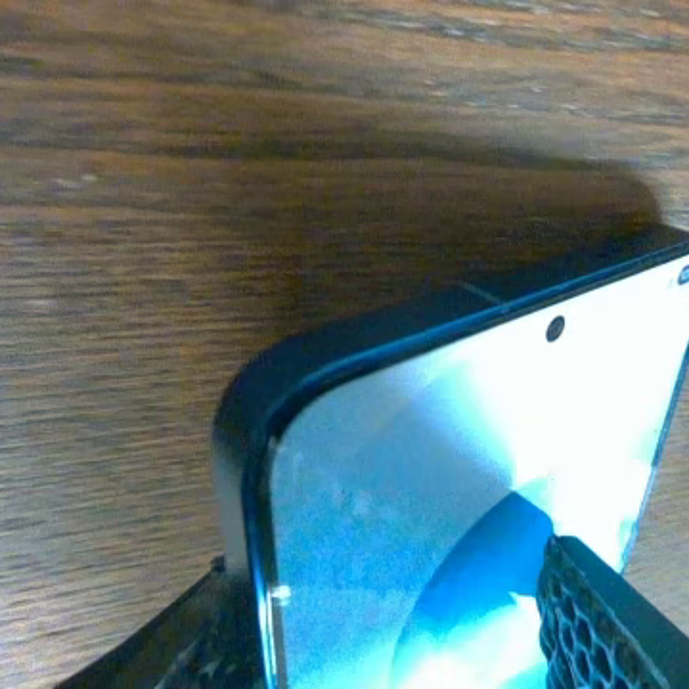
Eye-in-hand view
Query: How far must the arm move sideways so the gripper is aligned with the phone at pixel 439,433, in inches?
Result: For the phone at pixel 439,433: 0.1 inches right.
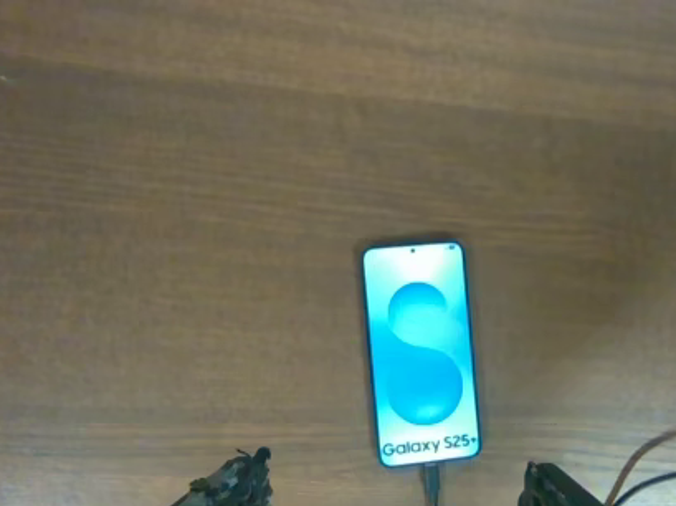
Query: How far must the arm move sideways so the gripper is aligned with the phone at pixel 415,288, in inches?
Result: For the phone at pixel 415,288: 0.3 inches right.
